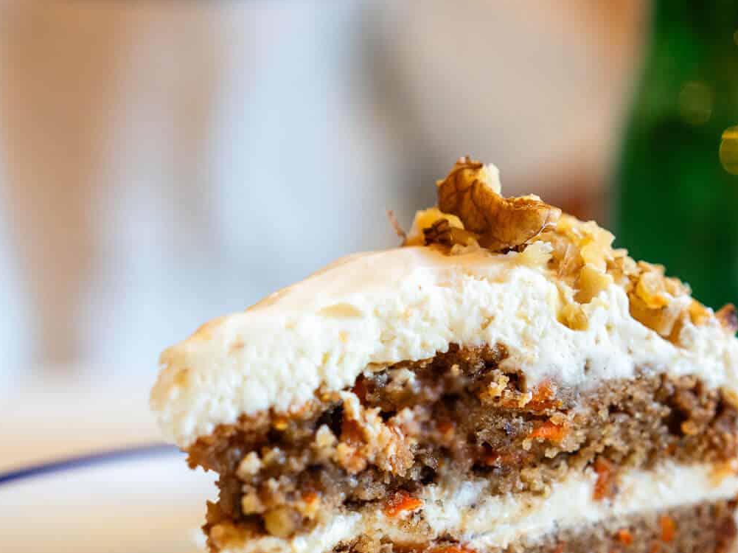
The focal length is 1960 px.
The crushed nut topping at (556, 251) lies at a distance from point (530, 527) of about 4.6 cm.
The camera depth at the crushed nut topping at (556, 251) is 31.3 cm.
The chopped walnut piece at (492, 207) has a depth from the camera of 31.3 cm.
The distance between the lens and point (530, 527) is 32.5 cm.
